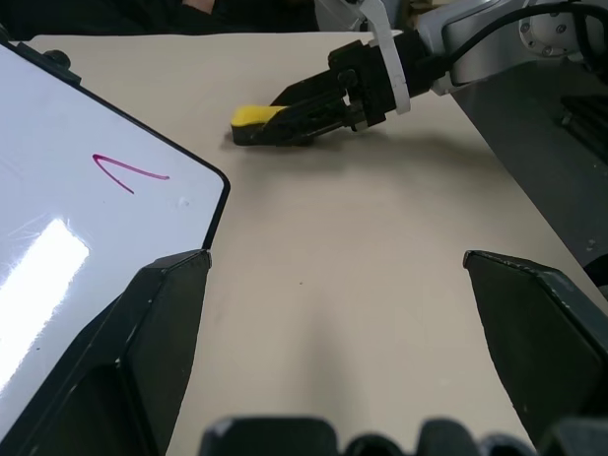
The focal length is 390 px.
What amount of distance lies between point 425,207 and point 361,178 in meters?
0.05

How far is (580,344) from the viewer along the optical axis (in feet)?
0.20

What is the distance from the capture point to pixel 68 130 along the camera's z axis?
0.20 metres

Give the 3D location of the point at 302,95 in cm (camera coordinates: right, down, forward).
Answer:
(-0.2, -10.5, 30.6)

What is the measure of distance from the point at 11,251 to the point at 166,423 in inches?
4.57

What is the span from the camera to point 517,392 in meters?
0.08

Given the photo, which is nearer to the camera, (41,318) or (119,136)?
(41,318)

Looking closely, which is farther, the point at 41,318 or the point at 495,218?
the point at 495,218

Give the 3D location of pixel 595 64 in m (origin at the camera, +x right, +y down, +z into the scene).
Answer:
(0.197, -0.111, 0.257)

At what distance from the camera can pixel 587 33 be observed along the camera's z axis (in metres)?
0.25

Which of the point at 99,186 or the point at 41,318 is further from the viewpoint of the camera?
the point at 99,186

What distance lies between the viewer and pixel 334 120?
0.974ft

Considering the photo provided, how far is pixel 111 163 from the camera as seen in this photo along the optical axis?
20.1cm

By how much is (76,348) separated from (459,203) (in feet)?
0.88

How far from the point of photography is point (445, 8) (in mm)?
272

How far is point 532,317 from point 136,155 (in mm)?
207

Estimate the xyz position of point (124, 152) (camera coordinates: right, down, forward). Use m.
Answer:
(-0.098, -0.042, 0.212)

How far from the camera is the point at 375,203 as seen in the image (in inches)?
11.03

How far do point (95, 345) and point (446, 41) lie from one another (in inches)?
11.59

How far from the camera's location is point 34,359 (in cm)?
12.8

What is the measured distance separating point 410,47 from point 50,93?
0.23 m

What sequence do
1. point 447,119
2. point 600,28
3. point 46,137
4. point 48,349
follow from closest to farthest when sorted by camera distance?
point 48,349 < point 46,137 < point 600,28 < point 447,119

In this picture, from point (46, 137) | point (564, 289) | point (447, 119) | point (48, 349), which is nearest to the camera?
point (564, 289)
